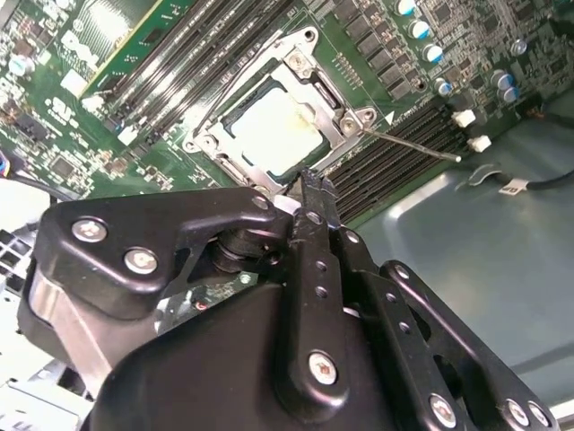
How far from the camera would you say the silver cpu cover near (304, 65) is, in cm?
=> 18.8 centimeters.
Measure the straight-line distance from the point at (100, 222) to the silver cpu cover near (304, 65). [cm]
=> 14.8 centimeters.
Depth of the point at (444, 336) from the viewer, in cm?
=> 9.9 centimeters.
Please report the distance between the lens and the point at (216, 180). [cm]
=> 23.4 centimeters.
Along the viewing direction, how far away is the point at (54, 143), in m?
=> 0.219 meters.
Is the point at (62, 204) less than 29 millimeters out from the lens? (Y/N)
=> N.
